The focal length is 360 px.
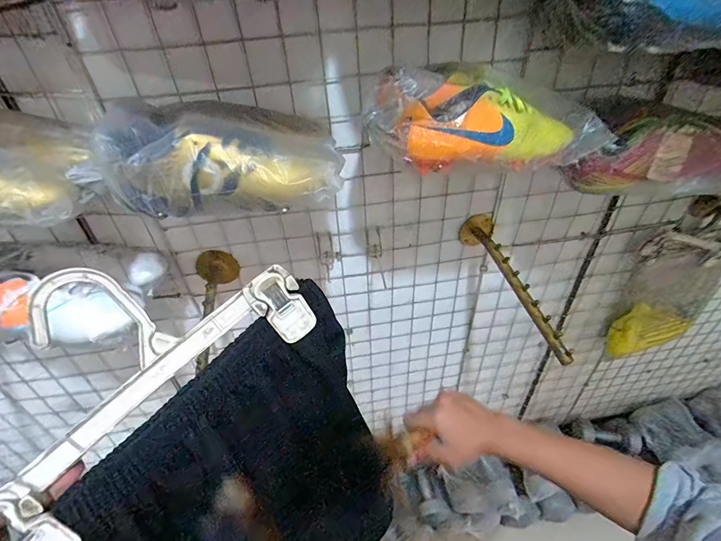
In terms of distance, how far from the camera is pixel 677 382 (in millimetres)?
1235

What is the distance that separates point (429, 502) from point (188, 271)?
0.99 metres

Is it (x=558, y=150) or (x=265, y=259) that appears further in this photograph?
(x=265, y=259)

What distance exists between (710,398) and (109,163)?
5.908 feet

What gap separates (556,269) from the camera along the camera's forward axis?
82.6 cm

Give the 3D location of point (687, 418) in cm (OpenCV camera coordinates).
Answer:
(111.8, 50.7, 124.8)

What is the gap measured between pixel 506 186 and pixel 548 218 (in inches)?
5.22

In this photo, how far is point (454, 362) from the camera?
980 mm

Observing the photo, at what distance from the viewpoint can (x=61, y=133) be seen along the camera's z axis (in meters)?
0.43

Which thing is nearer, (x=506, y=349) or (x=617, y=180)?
(x=617, y=180)

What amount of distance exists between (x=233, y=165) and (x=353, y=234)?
33.1cm

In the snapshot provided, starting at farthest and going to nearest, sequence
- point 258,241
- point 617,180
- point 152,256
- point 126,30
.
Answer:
point 258,241 > point 152,256 > point 617,180 > point 126,30

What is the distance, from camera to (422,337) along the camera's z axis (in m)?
0.90

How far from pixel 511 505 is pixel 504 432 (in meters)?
0.92

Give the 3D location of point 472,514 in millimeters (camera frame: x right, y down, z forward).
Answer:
(347, 754, 1127)

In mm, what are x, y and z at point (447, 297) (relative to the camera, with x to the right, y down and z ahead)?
(198, 62, 829)

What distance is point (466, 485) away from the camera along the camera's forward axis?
1138 millimetres

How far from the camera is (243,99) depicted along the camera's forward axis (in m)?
0.51

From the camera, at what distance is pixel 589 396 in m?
1.22

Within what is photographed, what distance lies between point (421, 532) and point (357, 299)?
0.83m

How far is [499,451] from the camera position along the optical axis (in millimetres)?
408

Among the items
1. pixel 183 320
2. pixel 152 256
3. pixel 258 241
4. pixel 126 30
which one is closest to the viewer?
pixel 126 30

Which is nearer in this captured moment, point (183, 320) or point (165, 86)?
point (165, 86)
